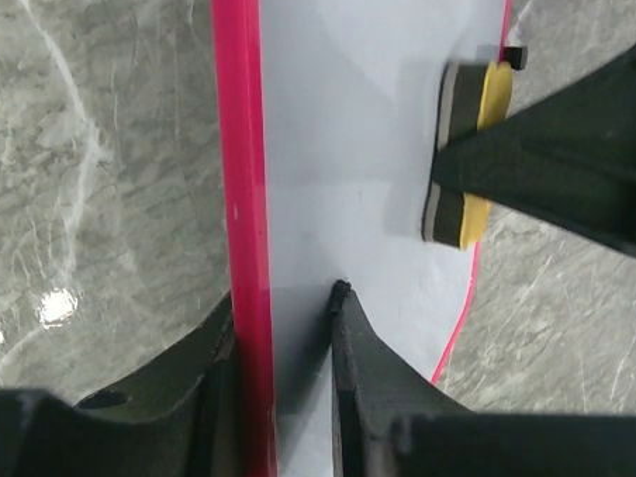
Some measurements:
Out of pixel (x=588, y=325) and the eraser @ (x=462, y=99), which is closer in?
Looks like the eraser @ (x=462, y=99).
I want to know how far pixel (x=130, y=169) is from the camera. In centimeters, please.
Its depth is about 26.3 cm.
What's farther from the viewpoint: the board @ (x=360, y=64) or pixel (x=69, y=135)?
The more distant is pixel (x=69, y=135).
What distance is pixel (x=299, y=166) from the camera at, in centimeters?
I'd estimate 11.8 cm.
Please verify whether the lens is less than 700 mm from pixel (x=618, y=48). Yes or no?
yes
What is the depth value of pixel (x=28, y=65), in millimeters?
Around 232 mm.
